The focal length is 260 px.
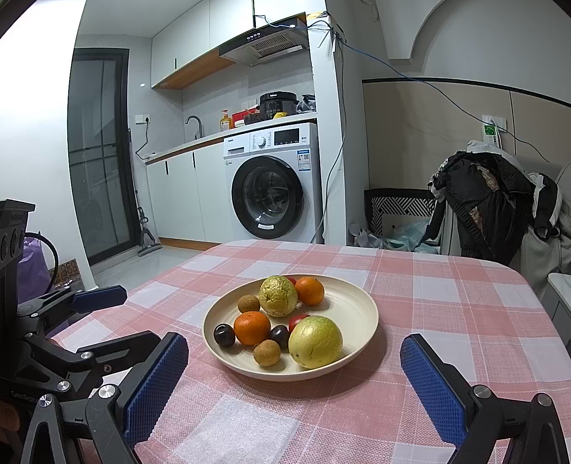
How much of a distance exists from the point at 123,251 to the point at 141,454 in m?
2.409

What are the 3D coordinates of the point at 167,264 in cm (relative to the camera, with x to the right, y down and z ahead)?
(-92.9, 23.0, 187.0)

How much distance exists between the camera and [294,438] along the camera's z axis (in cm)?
14.4

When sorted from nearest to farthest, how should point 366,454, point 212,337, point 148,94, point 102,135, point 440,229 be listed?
point 366,454 → point 212,337 → point 440,229 → point 102,135 → point 148,94

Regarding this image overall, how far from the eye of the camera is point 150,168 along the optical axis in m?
2.139

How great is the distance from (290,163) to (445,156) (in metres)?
0.964

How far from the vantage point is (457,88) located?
3.804ft

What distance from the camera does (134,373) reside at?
71 mm

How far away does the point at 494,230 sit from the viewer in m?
0.659

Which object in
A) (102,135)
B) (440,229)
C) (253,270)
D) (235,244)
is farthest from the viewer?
(102,135)

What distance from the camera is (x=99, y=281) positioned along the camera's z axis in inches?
65.27

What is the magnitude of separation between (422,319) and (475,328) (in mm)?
70

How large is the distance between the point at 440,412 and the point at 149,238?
2588 mm

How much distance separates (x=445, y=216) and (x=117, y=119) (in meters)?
2.608

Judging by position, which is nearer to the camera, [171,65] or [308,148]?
[308,148]

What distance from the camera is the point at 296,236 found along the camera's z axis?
140.1 centimetres

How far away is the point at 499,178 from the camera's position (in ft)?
2.249

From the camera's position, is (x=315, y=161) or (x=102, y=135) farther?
(x=102, y=135)

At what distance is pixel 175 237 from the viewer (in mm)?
2198

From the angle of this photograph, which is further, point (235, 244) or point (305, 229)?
point (305, 229)

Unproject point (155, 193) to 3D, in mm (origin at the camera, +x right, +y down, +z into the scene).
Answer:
(-1206, -393, 2181)

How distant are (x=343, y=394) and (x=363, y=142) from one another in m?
1.566

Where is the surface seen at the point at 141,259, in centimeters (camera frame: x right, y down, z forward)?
(-128.1, 20.8, 203.7)
